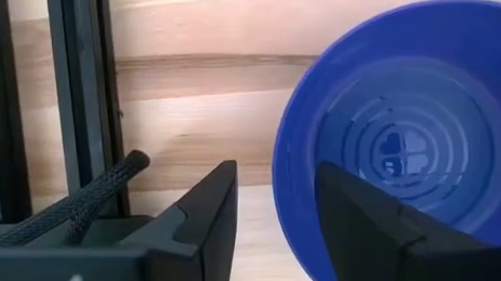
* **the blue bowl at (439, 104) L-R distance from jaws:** right by 0.073 m
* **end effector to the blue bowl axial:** 0.047 m
